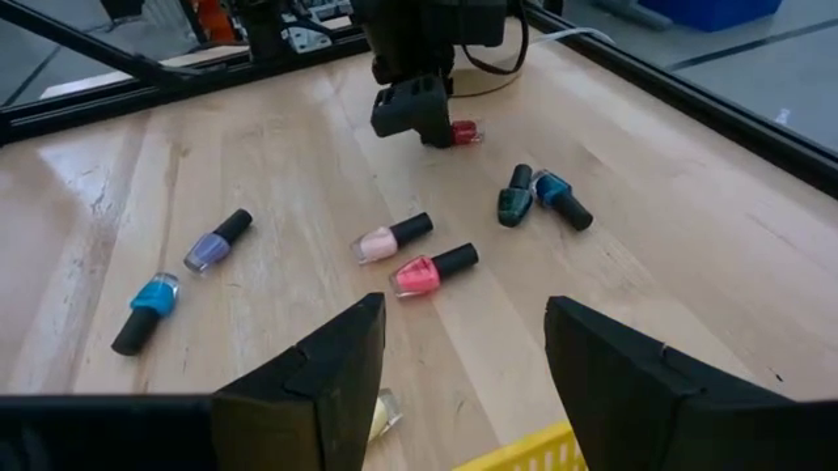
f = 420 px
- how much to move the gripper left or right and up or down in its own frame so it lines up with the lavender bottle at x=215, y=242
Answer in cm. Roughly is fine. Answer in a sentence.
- To line the gripper up with the lavender bottle at x=215, y=242 in its own frame, it should move 17 centimetres left and 6 centimetres down.
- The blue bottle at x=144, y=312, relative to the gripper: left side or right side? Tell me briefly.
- Should be left.
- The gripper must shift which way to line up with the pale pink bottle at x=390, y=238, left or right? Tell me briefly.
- Confirmed: left.
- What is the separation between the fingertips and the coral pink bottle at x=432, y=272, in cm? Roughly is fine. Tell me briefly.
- 17 centimetres away.
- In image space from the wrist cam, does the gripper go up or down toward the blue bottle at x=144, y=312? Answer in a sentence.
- It has to go down to point at the blue bottle at x=144, y=312.
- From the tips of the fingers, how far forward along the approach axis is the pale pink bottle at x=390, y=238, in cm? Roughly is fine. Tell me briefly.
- 19 centimetres in the pointing direction.
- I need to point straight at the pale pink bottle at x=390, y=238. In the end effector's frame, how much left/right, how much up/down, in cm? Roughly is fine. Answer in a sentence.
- In the gripper frame, pointing the fingers straight at the pale pink bottle at x=390, y=238 calls for a shift of 3 centimetres left and 5 centimetres down.
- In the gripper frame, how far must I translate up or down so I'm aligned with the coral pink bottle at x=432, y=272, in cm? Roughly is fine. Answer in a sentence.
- The gripper's vertical error to the coral pink bottle at x=432, y=272, expressed in its own frame, is 7 centimetres down.
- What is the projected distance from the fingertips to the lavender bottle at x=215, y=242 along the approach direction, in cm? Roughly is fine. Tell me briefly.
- About 21 centimetres, forward only.
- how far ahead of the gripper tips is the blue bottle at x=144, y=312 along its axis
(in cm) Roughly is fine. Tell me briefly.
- 15 centimetres along the approach axis.
